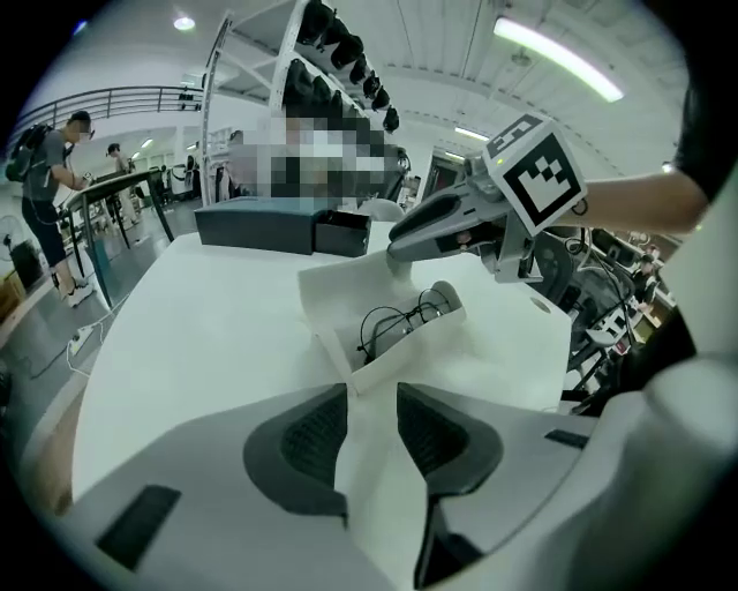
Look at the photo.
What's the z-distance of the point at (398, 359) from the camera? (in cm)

Its depth is about 13.9 cm.

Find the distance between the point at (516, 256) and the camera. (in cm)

It's about 13.1 cm away.

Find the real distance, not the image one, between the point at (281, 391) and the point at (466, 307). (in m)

Roughly 0.253 m.

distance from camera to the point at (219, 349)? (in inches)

Estimated at 4.7 in.

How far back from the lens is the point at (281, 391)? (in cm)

I'd estimate 11.0 cm.

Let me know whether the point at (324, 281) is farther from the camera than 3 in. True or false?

True.

